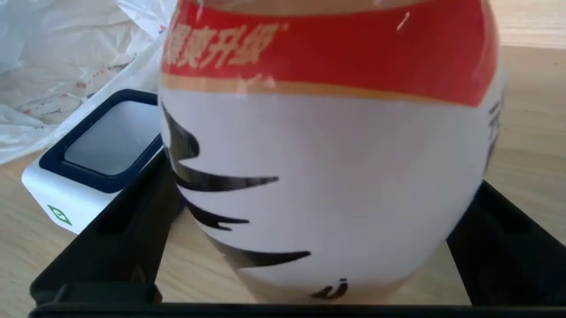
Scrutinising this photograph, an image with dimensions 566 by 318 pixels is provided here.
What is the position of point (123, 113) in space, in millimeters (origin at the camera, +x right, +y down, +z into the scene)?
(-143, -42, 258)

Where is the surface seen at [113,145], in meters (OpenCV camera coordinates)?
(-0.137, -0.012, 0.232)

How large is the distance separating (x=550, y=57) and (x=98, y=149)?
1.652 feet

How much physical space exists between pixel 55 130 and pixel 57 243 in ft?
0.45

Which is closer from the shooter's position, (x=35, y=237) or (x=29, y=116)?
(x=35, y=237)

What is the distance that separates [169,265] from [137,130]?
11.4 centimetres

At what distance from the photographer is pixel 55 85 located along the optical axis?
447 millimetres

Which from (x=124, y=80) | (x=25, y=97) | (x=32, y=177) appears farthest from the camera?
(x=25, y=97)

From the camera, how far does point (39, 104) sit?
1.376ft

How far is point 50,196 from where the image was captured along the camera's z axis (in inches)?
7.90

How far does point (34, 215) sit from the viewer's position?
10.27 inches

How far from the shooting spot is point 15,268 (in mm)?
226

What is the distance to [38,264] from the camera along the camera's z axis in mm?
227

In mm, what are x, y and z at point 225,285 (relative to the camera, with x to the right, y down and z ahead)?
(-41, 91, 209)

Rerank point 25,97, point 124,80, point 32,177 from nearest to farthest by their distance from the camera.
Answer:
point 32,177, point 124,80, point 25,97

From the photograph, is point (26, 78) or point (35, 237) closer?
point (35, 237)

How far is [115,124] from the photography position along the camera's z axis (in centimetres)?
24.9

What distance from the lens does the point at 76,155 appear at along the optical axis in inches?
8.88

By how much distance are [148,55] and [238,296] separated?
274mm

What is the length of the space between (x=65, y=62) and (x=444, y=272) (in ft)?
1.88

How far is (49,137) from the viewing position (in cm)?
30.9

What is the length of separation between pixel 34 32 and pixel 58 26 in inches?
1.40

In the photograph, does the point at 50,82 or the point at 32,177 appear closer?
the point at 32,177
